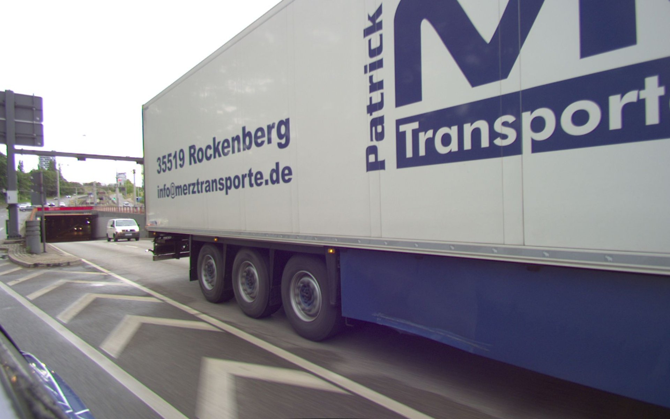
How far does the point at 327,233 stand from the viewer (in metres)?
3.67

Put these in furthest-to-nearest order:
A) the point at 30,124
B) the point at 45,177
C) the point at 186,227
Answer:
the point at 30,124
the point at 45,177
the point at 186,227

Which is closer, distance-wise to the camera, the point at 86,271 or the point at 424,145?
the point at 424,145

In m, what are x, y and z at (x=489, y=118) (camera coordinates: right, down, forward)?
(1.13, -0.62, 2.46)

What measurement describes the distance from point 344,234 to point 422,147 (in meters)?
1.11

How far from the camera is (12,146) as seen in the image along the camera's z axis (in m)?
19.9

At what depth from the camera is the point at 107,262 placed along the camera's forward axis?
1205 centimetres

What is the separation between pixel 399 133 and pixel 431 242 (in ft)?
3.11

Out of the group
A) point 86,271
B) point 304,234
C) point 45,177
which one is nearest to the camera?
point 304,234

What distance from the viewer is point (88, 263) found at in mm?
11698

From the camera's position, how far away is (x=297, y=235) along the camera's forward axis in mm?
4027

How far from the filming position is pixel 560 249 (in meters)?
2.16

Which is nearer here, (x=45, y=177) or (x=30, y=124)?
(x=45, y=177)

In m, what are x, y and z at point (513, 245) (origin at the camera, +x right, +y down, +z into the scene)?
(1.21, 0.24, 2.31)

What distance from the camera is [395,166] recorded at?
307cm

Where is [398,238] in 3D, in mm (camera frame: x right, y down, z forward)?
(576, 247, 2922)

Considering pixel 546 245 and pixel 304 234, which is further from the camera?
pixel 304 234

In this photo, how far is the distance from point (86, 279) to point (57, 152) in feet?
57.4

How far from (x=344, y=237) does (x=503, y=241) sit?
1457mm

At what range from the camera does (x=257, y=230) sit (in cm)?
466

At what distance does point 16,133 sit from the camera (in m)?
20.6

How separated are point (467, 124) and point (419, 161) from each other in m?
0.48

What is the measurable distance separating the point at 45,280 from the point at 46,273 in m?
1.53
